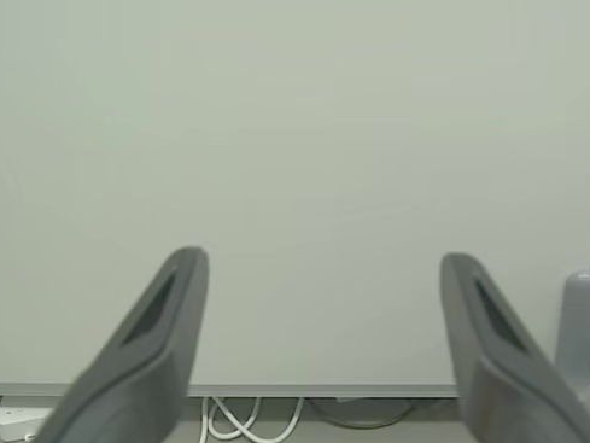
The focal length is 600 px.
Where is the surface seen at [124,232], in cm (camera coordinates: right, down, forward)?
(-19.1, 1.3, 67.1)

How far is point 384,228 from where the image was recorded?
0.64m

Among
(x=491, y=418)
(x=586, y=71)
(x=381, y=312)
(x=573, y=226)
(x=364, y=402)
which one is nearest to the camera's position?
(x=491, y=418)

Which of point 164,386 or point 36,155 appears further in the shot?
point 36,155

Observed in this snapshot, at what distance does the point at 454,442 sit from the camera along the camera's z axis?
2.407 ft

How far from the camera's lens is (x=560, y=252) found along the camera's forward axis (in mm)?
627

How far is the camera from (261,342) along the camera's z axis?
2.350 ft

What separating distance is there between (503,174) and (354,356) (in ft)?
0.93

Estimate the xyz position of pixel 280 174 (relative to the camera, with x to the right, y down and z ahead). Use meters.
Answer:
(-0.016, -0.049, 0.623)

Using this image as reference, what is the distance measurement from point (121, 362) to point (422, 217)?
1.867ft

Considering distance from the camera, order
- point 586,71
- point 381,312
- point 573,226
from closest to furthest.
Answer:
point 586,71 < point 573,226 < point 381,312

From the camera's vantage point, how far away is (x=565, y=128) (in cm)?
57.0

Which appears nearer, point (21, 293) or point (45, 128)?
point (45, 128)

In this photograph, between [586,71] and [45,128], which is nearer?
[586,71]

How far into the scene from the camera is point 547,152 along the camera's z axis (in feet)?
1.91

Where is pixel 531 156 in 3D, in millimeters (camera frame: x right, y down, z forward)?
(239, -66, 586)

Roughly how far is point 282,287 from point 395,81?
0.866 feet

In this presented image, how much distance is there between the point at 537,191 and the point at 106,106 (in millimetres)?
452

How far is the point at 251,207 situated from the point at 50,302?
11.18 inches

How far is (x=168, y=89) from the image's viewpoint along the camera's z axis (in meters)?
0.60

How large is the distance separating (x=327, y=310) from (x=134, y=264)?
0.23 metres

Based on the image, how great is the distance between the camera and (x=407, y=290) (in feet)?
2.18

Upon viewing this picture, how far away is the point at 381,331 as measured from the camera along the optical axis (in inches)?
27.28
